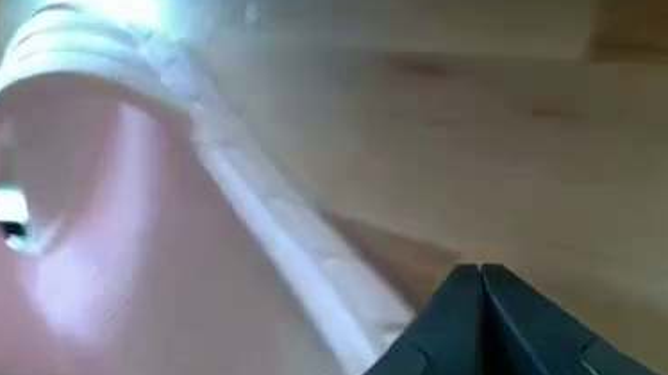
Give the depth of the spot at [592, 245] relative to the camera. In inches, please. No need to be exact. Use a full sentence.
Seen from the camera, the spot at [592, 245] lies at a depth of 4 inches.
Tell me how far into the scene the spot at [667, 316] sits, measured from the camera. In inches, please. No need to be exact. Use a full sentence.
The distance from the camera to the spot at [667, 316] is 4 inches.
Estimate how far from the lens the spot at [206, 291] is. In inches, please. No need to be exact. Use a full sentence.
The spot at [206, 291] lies at roughly 7 inches from the camera.
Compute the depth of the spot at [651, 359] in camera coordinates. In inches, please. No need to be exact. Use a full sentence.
From where the picture was taken, the spot at [651, 359] is about 4 inches away.
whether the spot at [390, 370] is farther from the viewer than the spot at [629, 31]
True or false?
False
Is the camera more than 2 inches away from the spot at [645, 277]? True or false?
True
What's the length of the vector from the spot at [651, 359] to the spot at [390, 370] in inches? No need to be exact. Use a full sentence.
A straight line from the spot at [651, 359] to the spot at [390, 370] would be 2 inches long.
